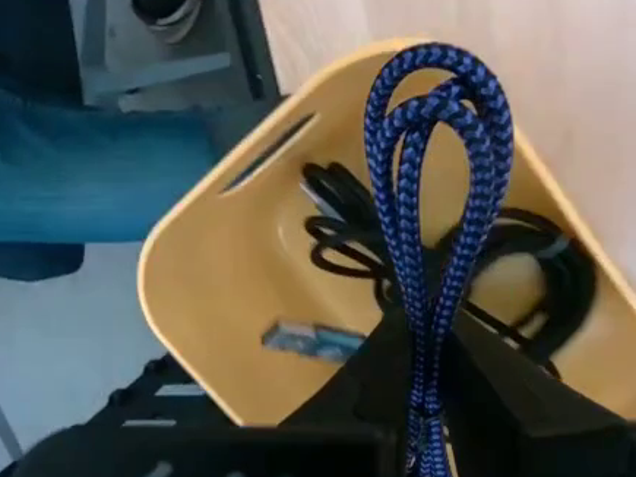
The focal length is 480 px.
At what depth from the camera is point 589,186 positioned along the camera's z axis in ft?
0.61

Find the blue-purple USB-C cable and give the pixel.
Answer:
(432,201)

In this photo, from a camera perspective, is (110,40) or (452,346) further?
(110,40)

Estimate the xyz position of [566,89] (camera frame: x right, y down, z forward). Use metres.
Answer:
(0.098, -0.059, 0.178)

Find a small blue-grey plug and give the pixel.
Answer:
(309, 337)

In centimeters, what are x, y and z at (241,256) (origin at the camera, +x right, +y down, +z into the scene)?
(-3.2, 0.8, 21.3)

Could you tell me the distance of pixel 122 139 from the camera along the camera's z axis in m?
0.51

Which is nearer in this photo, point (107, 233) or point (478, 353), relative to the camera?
point (478, 353)

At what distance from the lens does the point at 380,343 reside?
8.5cm

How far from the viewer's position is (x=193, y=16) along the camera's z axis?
0.99 meters

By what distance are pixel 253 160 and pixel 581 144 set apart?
130 millimetres

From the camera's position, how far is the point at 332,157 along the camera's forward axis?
207 millimetres

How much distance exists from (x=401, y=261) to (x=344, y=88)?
74 mm

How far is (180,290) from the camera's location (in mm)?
184

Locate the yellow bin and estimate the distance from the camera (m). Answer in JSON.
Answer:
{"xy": [195, 274], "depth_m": 0.190}

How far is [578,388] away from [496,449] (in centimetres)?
18.4

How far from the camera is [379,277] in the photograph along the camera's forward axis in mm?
210

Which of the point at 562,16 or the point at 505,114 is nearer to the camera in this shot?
the point at 505,114

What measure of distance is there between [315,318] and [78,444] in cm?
19.6

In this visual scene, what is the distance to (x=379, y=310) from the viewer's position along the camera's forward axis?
23.1 centimetres
